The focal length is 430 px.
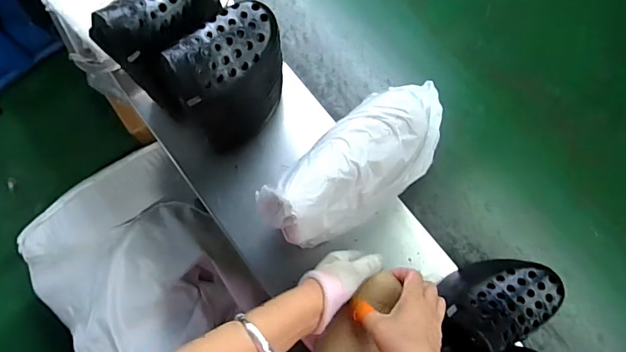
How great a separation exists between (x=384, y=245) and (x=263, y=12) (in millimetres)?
361

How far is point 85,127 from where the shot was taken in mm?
1355

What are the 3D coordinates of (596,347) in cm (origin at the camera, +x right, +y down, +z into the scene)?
(40.5, 24.5, 61.8)

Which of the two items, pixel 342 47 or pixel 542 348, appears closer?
pixel 542 348

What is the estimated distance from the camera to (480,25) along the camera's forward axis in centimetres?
76.2

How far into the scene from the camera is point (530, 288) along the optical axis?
520 mm

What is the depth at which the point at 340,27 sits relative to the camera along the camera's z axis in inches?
29.37

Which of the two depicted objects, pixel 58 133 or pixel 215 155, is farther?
pixel 58 133

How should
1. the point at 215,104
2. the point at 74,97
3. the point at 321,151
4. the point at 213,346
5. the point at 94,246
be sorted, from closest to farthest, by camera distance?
the point at 213,346, the point at 321,151, the point at 215,104, the point at 94,246, the point at 74,97

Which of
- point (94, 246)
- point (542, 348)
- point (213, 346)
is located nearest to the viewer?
point (213, 346)

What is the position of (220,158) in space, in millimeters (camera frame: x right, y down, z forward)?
(-142, -27, 662)

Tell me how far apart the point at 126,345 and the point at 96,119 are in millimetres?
758

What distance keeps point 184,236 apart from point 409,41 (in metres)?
0.57

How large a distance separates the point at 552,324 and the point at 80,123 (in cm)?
135.4

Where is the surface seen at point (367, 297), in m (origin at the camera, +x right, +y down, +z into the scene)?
(0.065, 0.144, 0.514)

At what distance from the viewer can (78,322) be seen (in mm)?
1017

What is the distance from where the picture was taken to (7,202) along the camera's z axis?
1356mm

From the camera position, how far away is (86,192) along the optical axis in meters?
1.05

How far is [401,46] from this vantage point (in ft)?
2.41

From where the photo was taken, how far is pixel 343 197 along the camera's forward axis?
1.645 ft

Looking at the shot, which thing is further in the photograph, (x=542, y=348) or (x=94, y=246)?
(x=94, y=246)

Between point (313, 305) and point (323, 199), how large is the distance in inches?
4.42

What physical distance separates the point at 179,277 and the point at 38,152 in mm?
833
